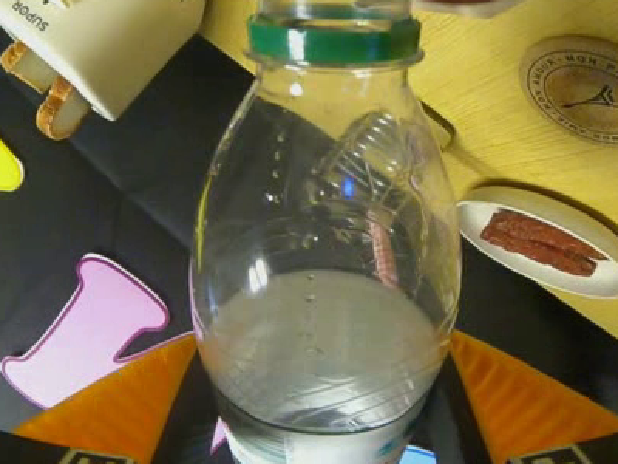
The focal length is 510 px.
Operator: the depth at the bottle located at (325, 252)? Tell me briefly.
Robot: The depth of the bottle located at (325, 252) is 9.4 centimetres.
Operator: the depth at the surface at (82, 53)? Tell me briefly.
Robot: The depth of the surface at (82, 53) is 31.7 centimetres.
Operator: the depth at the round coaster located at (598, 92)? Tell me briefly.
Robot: The depth of the round coaster located at (598, 92) is 24.2 centimetres.
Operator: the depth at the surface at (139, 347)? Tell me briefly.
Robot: The depth of the surface at (139, 347) is 66.0 centimetres.
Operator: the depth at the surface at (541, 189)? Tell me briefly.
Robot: The depth of the surface at (541, 189) is 41.1 centimetres.
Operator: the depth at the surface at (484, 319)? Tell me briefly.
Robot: The depth of the surface at (484, 319) is 70.2 centimetres.
